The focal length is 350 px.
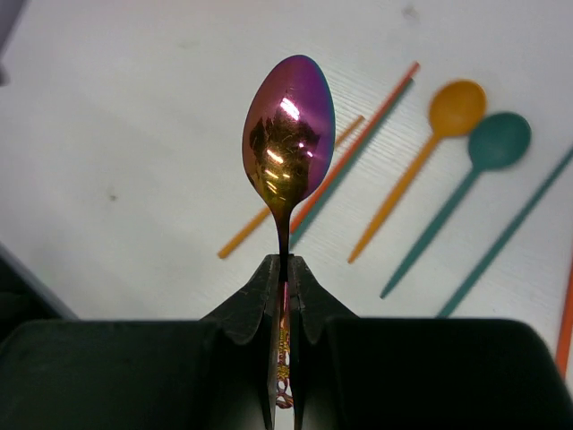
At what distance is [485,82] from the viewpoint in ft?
0.944

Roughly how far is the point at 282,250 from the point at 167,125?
295 mm

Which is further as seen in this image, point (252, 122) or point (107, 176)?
point (107, 176)

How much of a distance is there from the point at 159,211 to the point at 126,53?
0.198 meters

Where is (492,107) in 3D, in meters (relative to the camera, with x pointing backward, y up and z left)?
(-0.284, 0.087, -0.171)

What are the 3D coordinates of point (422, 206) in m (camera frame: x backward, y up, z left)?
(-0.294, 0.006, -0.116)

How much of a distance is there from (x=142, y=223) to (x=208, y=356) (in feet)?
1.238

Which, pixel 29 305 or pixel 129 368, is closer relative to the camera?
pixel 129 368

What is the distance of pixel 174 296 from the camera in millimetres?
360

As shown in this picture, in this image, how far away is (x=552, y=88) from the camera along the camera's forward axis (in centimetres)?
27.2

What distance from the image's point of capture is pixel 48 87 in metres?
0.449

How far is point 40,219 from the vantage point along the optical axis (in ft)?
1.412

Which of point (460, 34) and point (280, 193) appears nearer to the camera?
point (280, 193)

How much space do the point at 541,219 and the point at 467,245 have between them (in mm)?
56

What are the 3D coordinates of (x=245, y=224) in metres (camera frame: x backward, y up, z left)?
(-0.343, -0.011, 0.036)

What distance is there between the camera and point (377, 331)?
0.033 meters

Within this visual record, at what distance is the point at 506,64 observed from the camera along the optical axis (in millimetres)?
284

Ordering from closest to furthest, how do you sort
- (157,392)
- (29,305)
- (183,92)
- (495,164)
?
(157,392)
(495,164)
(183,92)
(29,305)

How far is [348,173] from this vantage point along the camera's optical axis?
0.316m

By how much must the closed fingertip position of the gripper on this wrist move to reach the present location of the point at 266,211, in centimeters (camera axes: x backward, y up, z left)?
(-18.8, 2.2, 1.6)

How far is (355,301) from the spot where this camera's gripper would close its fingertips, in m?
0.176

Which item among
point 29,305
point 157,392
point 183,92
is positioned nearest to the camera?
point 157,392

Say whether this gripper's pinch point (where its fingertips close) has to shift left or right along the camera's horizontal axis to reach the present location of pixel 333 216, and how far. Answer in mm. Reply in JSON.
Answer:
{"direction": "right", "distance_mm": 45}

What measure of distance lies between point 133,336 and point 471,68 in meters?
0.338

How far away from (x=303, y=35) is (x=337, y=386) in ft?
1.201

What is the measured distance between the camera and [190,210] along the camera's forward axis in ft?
1.194

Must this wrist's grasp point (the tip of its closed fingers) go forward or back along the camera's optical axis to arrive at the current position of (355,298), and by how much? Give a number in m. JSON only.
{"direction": "forward", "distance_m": 0.155}
